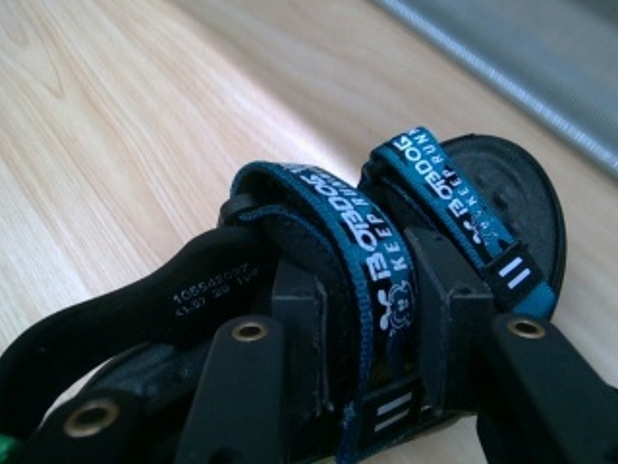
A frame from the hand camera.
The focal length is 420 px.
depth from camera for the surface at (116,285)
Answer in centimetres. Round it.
19 centimetres

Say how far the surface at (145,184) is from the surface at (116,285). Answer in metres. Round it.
0.05 metres

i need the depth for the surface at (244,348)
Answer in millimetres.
65 millimetres

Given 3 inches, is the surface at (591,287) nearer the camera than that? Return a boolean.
false

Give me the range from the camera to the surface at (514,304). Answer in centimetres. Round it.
10 centimetres

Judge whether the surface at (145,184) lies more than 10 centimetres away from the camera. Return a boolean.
true

